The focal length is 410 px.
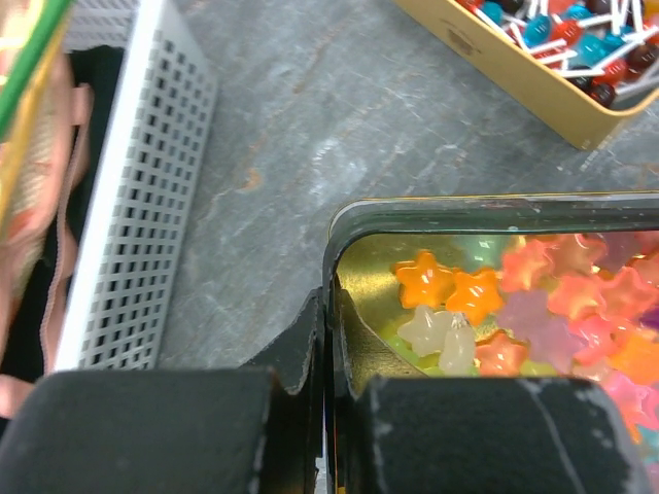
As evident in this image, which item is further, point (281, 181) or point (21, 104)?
point (281, 181)

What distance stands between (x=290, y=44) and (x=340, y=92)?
0.055 metres

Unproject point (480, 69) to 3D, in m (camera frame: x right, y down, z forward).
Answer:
(0.085, -0.106, 0.236)

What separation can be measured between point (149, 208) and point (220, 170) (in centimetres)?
7.0

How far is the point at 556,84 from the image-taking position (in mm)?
184

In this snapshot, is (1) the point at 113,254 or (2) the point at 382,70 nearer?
(1) the point at 113,254

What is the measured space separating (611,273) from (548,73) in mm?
93

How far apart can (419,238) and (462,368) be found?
0.054m

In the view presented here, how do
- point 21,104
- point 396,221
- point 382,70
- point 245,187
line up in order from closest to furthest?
point 396,221
point 21,104
point 382,70
point 245,187

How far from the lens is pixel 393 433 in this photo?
3.1 centimetres

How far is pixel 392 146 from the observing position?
0.253 metres

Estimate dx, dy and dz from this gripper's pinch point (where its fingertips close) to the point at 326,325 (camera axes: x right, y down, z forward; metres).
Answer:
(-0.001, 0.002, -0.040)

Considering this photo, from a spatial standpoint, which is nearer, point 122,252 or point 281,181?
point 122,252

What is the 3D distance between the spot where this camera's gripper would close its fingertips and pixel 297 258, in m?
0.124

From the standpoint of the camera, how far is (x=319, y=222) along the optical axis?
267 mm

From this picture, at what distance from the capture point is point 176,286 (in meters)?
0.302

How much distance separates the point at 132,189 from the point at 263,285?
10.2 centimetres

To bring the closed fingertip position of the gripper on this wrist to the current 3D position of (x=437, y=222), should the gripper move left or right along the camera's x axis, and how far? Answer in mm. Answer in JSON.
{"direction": "right", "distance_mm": 38}

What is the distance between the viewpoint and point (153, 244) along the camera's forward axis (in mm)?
255

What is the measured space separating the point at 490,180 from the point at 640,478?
0.222m

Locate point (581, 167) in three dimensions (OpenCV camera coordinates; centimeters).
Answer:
(13.4, -4.4, 21.7)

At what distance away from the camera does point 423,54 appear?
0.251 m

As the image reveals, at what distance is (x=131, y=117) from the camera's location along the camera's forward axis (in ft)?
0.627

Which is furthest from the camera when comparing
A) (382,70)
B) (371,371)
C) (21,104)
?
(382,70)

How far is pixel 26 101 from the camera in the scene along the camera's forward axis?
0.640 feet

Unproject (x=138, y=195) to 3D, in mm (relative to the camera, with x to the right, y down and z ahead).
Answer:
(-111, -30, 226)

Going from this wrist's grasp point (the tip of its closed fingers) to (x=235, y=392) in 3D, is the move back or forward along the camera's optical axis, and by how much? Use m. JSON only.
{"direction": "back", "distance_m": 0.116}
